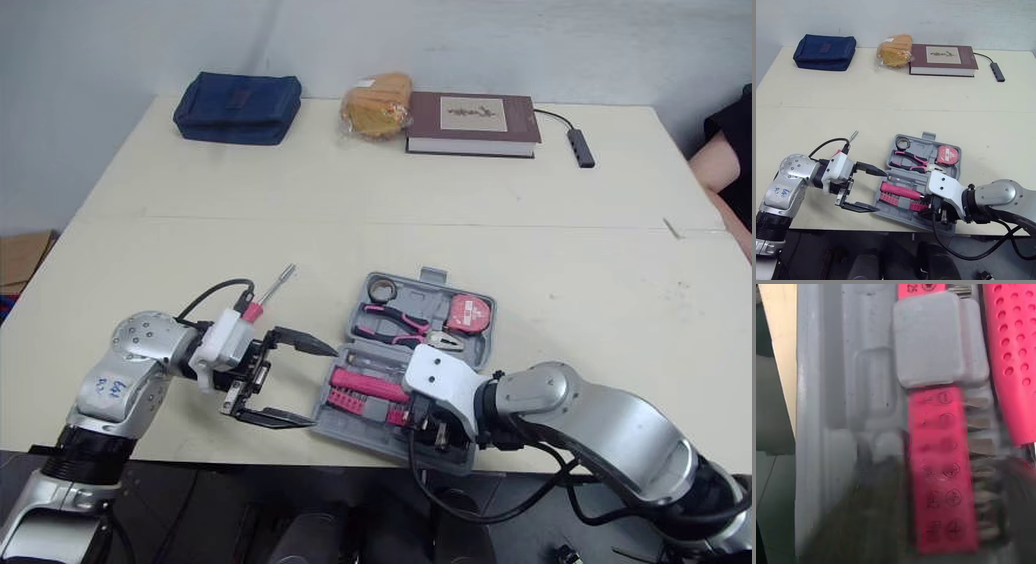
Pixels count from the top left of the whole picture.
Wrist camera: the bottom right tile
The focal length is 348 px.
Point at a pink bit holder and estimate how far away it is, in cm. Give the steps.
Location: (943, 483)
Endpoints: (933, 388), (948, 552)
Size in the image = √((948 − 933)² + (552 − 388)²) = 165 px
Real size ≈ 4.7 cm
Distance from the camera = focal length × real size / size in the image = 348 × 4.7 / 165 = 9.9 cm
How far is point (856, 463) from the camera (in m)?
0.103
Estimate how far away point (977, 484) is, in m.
0.092
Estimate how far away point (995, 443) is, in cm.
10.6
